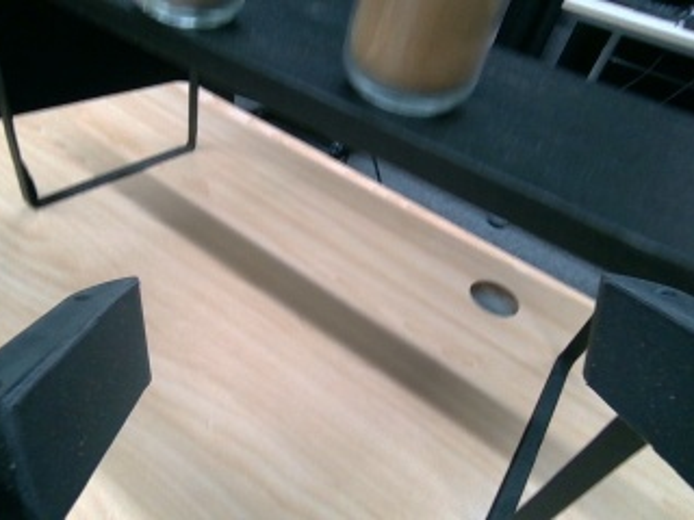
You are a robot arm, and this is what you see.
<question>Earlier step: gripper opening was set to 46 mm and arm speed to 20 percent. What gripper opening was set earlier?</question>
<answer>46 mm</answer>
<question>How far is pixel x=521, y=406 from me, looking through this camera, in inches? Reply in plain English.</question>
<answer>The distance between the lens and pixel x=521, y=406 is 13.7 in.</answer>
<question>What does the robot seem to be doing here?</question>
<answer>It seems to be moving near a shelf of containers, perhaps to pick one up or place one.</answer>
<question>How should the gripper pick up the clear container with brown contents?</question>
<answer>Grip its sides gently, keeping it upright.</answer>
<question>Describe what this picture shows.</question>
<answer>A gripper's two dark jaws are open over a light wooden table, with a black shelf on thin metal legs holding two clear containers with brown contents.</answer>
